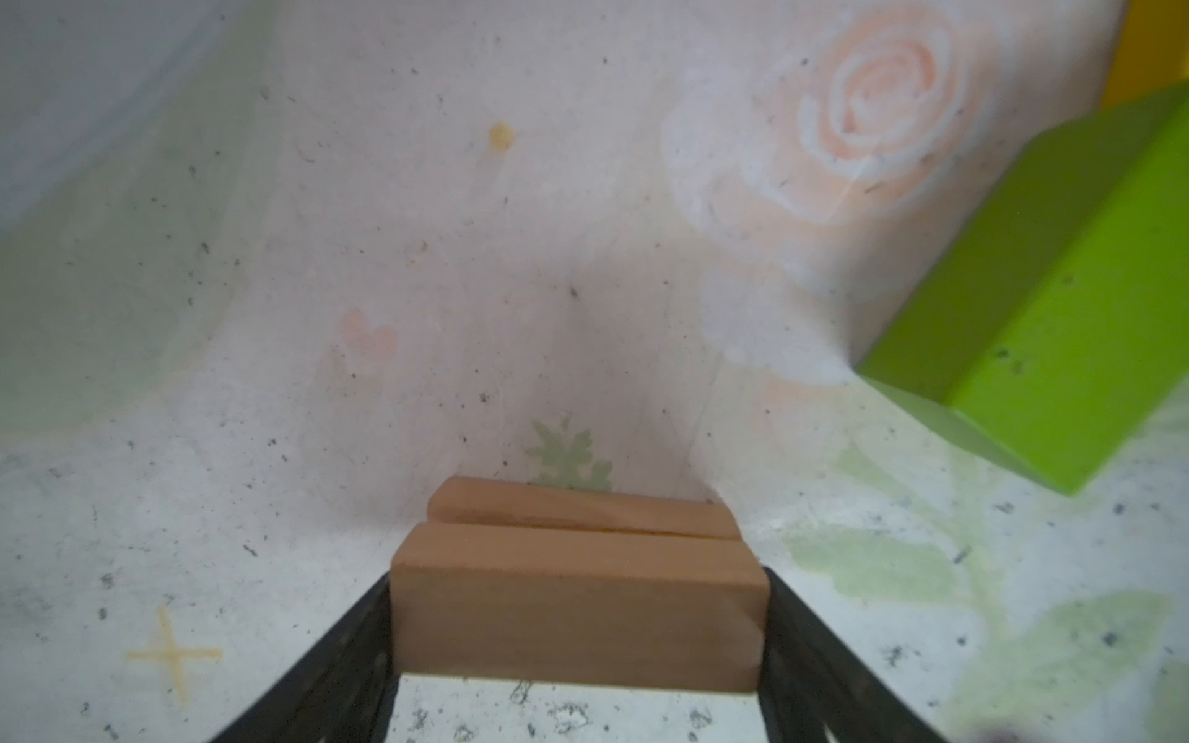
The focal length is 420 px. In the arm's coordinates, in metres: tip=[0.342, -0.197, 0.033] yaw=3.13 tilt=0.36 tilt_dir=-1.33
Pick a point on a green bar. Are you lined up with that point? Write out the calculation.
Green bar: at (1042, 290)
Going straight down, the gripper lands at: (576, 599)
Error right in the image ≈ 0.080 m
Error up in the image ≈ 0.063 m
Image right, in the arm's axes = (cos(yaw), sin(yaw)) = (cos(3.13), sin(3.13)) = (-1.000, 0.012)
Image up, in the arm's axes = (-sin(yaw), cos(yaw)) = (-0.012, -1.000)
Move = error right · image right + error up · image up = 0.080 · (-1.000, 0.012) + 0.063 · (-0.012, -1.000) = (-0.081, -0.062) m
Goal = tip + move = (0.342, -0.197) + (-0.081, -0.062) = (0.261, -0.259) m
Length of the move = √((-0.081)² + (-0.062)²) = 0.102 m
Lined up (within 0.02 m)? 0.102 ≥ 0.02, so no
